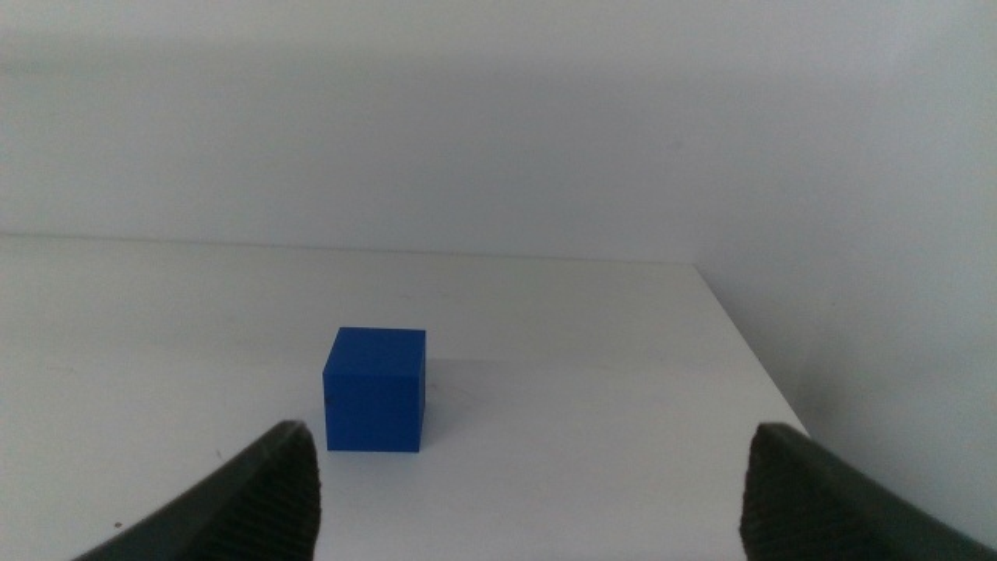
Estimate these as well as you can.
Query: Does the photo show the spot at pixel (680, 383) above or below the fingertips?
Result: Above.
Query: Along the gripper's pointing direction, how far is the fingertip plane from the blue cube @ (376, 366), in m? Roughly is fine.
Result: 0.24 m.
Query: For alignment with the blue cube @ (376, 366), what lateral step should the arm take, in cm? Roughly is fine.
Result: Left by 7 cm.
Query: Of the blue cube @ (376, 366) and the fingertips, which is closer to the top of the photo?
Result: The blue cube @ (376, 366).
